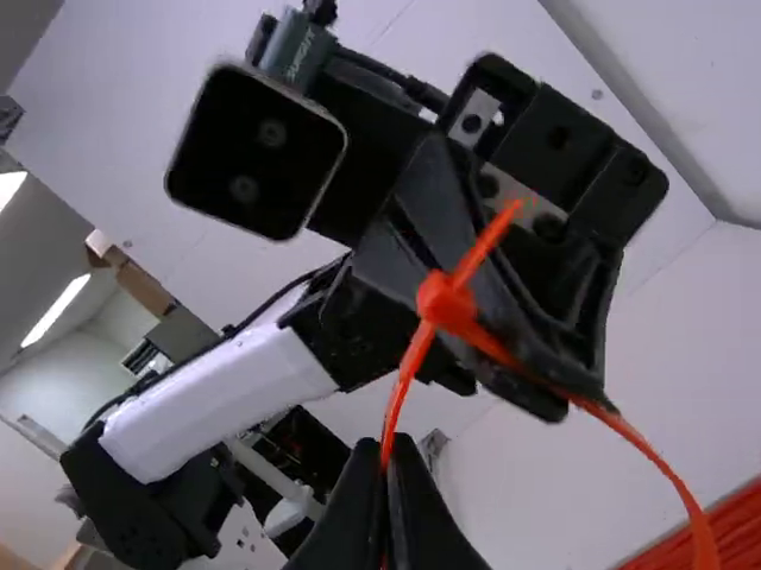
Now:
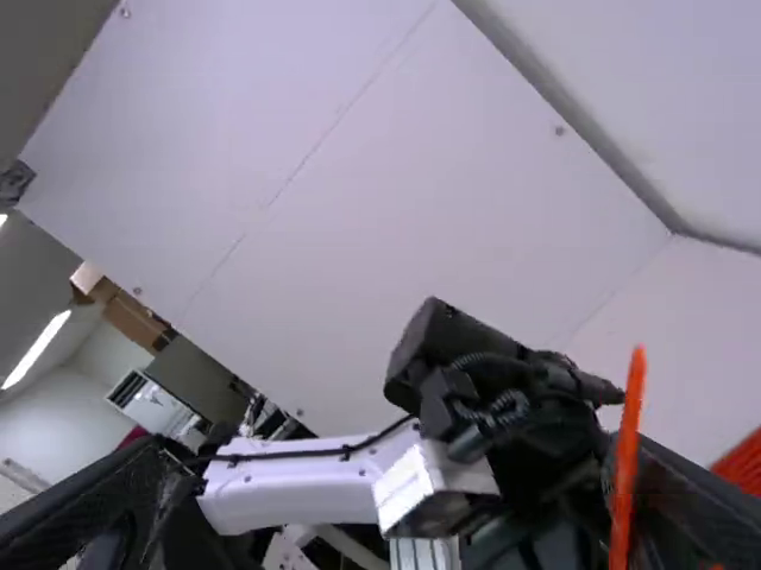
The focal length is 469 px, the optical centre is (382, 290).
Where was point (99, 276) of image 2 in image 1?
[110, 241]
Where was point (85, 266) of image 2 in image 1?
[98, 231]
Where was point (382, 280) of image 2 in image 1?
hidden
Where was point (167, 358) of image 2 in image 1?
[171, 324]
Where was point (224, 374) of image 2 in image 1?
hidden
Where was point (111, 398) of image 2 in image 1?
[125, 364]
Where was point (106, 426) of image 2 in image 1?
[119, 391]
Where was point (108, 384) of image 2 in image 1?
[125, 350]
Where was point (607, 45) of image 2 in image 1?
out of view
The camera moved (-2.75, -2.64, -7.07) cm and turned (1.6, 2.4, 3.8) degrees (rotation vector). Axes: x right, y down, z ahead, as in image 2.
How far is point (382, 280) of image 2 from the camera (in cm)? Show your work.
Match in image 1: hidden, so can't triangulate
Depth ≈ 88.0 cm
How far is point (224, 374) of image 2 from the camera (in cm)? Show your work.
Match in image 1: hidden, so can't triangulate
Depth ≈ 192.9 cm
